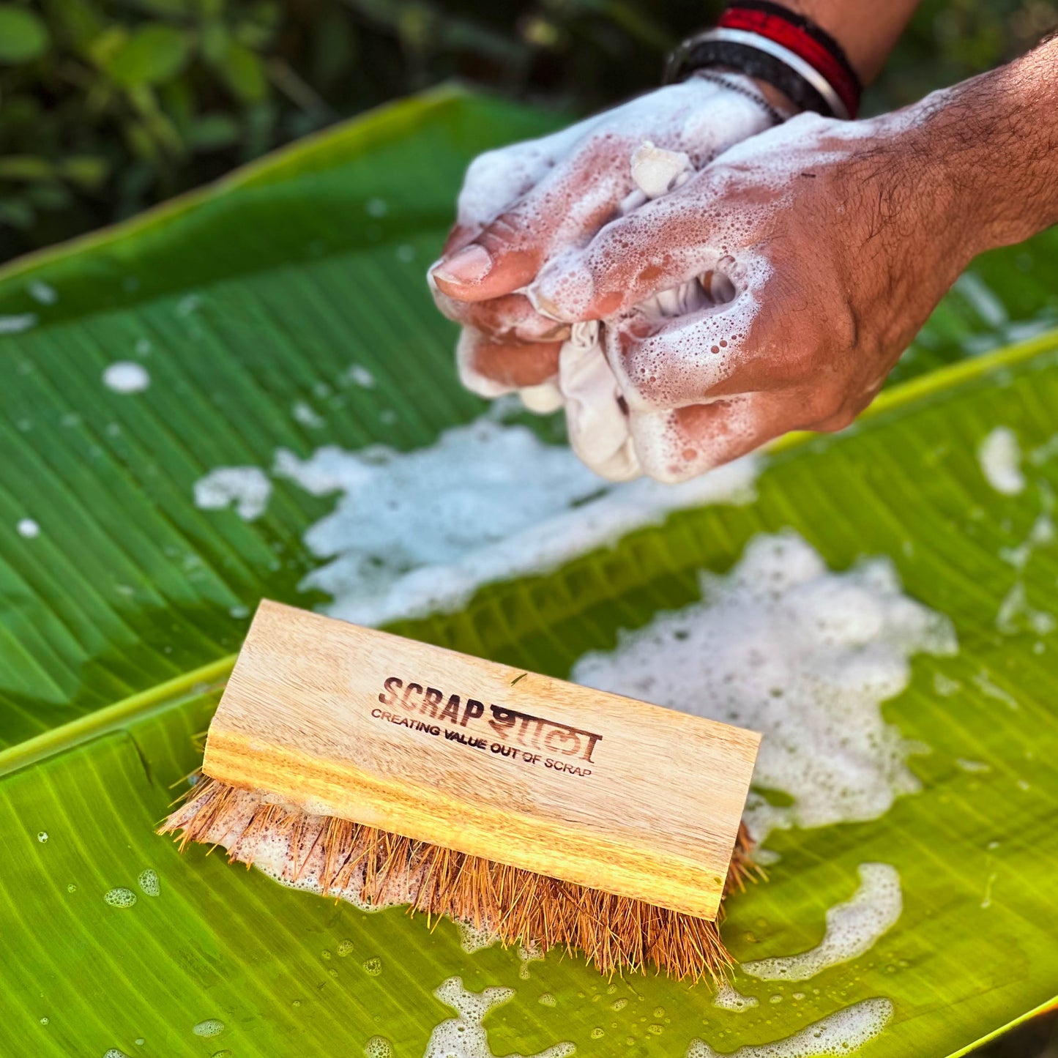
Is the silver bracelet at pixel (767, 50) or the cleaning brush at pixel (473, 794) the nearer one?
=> cleaning brush
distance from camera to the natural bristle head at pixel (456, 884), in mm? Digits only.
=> 489
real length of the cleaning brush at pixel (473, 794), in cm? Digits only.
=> 15.4
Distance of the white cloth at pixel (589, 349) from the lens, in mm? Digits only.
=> 518
